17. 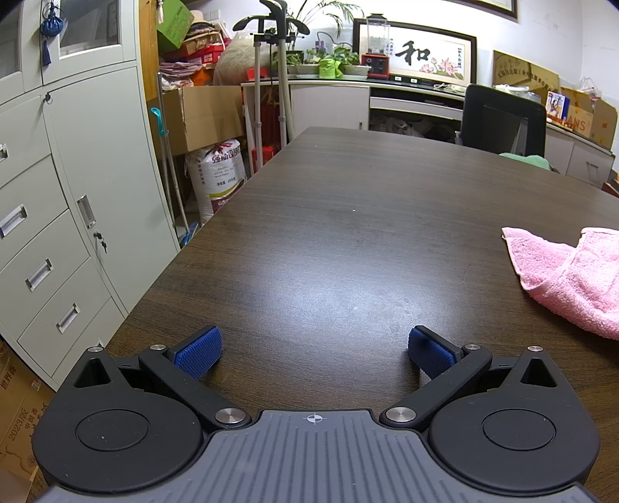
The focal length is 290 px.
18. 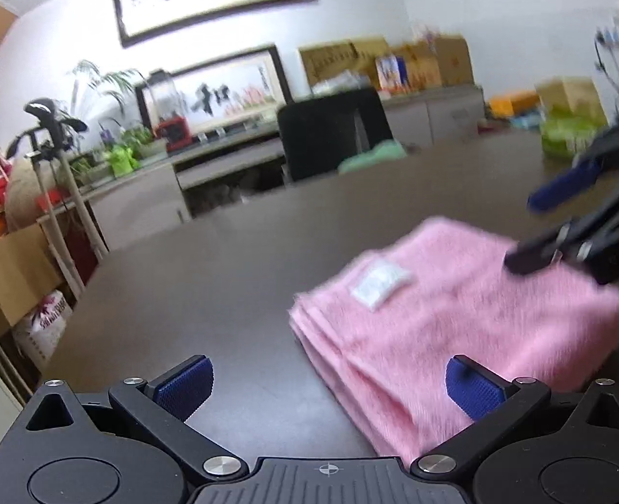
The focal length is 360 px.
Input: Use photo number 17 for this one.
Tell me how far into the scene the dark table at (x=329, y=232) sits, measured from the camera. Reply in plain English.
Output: Roughly 24.4 centimetres.
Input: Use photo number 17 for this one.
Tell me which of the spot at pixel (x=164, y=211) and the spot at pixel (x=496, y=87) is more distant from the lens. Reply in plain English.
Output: That would be the spot at pixel (x=496, y=87).
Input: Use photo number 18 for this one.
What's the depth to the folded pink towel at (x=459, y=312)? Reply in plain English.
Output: Looks like 19.6 centimetres.
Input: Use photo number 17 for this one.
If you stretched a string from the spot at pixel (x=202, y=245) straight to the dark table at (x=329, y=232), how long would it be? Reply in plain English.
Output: They're about 10.9 centimetres apart.
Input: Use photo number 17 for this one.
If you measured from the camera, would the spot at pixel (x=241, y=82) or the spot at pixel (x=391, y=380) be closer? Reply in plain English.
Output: That's the spot at pixel (x=391, y=380).
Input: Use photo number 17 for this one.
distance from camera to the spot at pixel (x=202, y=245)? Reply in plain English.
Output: About 23.2 centimetres from the camera.
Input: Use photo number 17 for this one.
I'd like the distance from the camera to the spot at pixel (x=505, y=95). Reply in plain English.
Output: The camera is 97.7 centimetres from the spot at pixel (x=505, y=95).
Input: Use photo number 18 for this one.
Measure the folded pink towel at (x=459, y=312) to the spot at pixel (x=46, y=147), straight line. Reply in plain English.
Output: I'd say 147.5 centimetres.
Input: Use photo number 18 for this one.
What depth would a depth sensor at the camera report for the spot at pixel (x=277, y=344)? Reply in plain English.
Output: 25.5 centimetres from the camera.
